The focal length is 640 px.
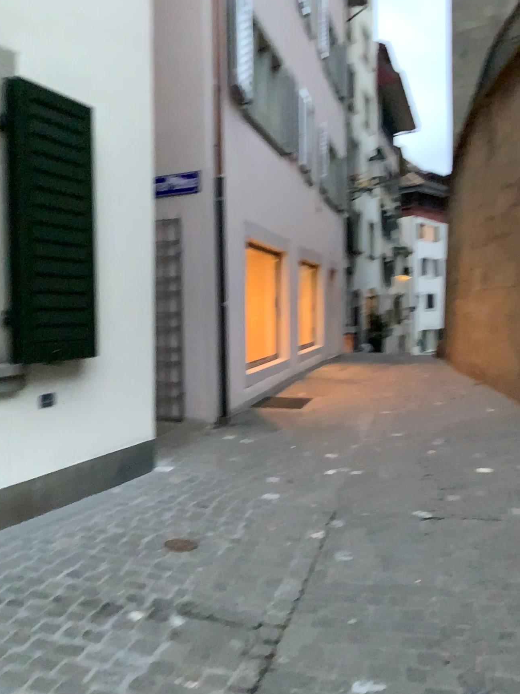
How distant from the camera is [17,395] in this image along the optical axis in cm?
362

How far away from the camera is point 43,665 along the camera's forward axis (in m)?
2.26

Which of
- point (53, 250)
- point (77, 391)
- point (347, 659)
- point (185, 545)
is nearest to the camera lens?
point (347, 659)

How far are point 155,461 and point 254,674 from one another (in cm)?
281

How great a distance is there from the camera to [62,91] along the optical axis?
388 cm

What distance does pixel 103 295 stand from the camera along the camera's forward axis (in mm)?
4316

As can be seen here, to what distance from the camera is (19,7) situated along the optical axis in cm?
354

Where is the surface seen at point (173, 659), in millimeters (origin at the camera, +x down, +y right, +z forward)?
(1142, -317, 2345)

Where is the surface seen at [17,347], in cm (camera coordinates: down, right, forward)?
(0, -133, 348)

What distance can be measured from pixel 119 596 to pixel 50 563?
1.62ft

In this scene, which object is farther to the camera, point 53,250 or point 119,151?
point 119,151

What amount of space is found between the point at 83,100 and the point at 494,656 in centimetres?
377

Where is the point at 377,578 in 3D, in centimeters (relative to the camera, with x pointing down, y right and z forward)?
(108, 55, 302)

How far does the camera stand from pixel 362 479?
462 cm

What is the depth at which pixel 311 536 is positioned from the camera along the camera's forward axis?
3.57 meters

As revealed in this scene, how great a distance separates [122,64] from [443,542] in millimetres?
3755

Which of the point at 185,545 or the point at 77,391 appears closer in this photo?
the point at 185,545

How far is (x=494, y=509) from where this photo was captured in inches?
151

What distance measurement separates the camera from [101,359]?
432cm

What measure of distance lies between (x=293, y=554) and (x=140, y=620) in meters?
0.98

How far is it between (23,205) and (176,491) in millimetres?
2062

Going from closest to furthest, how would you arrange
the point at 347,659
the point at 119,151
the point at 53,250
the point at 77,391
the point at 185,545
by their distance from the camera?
the point at 347,659 < the point at 185,545 < the point at 53,250 < the point at 77,391 < the point at 119,151
